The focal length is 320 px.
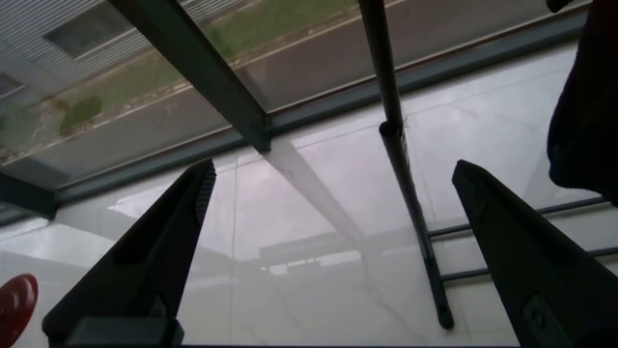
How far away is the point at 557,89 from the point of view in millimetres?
1001

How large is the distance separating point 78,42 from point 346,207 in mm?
1082

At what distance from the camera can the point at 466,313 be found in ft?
2.88

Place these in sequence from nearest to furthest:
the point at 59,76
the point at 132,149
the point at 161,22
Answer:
1. the point at 161,22
2. the point at 59,76
3. the point at 132,149

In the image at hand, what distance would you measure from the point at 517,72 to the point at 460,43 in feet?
0.72

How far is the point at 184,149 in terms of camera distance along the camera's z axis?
1.58 metres

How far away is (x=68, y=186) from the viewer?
6.071 ft

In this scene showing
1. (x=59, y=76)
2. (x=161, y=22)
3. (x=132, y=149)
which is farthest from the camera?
(x=132, y=149)

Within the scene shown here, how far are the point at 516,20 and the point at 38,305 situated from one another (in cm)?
243.6

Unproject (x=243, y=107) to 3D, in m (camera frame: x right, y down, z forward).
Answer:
(-0.248, -0.276, 1.254)

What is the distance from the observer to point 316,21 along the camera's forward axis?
1.06 m

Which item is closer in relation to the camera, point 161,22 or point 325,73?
point 161,22

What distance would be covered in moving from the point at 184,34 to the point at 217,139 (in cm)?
59.8

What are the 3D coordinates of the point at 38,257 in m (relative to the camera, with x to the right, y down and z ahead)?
(-1.504, 0.451, 1.759)

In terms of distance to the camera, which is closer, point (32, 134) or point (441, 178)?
point (441, 178)

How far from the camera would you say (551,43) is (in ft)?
3.47

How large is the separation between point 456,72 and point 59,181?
2.12 metres

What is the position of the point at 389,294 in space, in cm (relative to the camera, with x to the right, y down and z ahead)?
(25.8, 36.2, 97.1)

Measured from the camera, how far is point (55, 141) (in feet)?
4.93

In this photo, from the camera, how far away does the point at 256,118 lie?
1.33m

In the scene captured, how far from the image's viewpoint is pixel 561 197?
2.902 feet

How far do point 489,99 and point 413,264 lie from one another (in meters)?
0.62

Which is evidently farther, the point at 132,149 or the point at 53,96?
the point at 132,149
